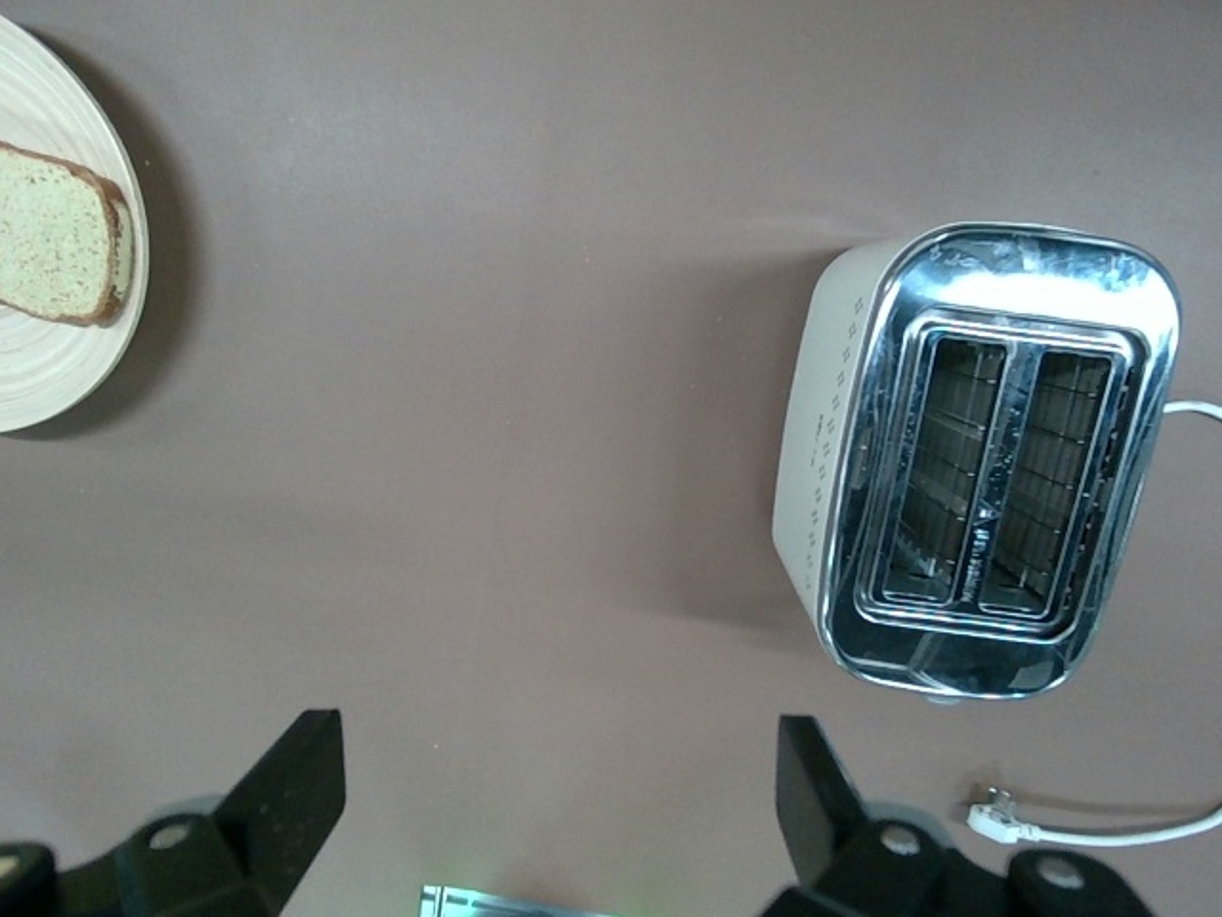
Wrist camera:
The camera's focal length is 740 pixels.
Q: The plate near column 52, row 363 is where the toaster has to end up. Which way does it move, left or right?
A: left
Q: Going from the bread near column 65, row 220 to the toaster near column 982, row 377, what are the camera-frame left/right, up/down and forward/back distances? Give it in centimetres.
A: right: 56.9, down: 12.4 and back: 13.0
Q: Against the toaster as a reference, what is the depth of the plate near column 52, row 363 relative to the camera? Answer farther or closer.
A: farther
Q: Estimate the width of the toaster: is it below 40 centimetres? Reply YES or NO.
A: YES.
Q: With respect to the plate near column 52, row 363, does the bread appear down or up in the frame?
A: up
